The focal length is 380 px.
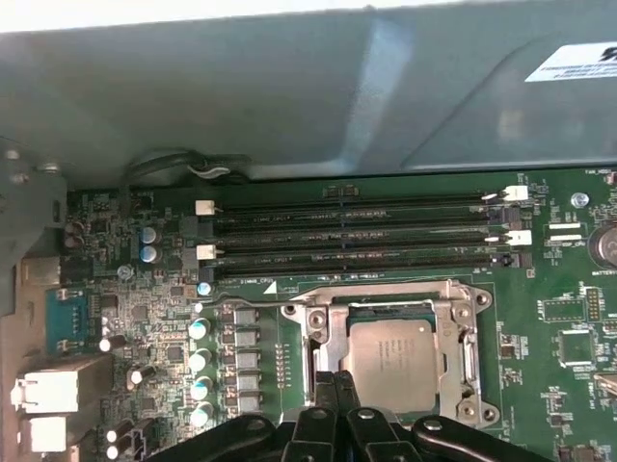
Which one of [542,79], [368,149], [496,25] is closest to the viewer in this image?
[496,25]

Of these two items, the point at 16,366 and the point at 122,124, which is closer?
the point at 122,124

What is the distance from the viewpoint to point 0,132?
116mm

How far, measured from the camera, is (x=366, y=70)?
87mm

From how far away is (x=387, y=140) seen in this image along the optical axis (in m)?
0.137

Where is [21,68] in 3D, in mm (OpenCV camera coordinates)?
(-62, -36, 81)

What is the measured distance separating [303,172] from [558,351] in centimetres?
15.3

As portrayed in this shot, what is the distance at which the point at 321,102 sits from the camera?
0.106m

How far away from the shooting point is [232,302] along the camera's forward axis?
0.188 meters

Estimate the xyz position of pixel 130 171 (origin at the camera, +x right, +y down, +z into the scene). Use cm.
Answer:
(-7.1, -2.6, 15.1)

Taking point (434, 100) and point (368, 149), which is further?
point (368, 149)

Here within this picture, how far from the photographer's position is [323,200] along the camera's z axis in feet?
0.622

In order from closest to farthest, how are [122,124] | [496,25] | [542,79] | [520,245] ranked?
[496,25] → [542,79] → [122,124] → [520,245]

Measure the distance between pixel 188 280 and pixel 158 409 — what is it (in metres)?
0.065

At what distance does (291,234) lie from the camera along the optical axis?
18.9 cm

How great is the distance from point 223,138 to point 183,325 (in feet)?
0.326

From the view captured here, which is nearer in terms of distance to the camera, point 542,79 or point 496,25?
point 496,25

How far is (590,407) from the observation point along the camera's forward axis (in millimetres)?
183

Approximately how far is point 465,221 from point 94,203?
186 millimetres

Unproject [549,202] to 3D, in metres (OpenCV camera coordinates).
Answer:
(0.120, -0.017, 0.189)

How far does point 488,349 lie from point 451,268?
44mm

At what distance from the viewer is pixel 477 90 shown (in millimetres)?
96

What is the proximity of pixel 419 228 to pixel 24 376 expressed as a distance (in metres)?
0.188
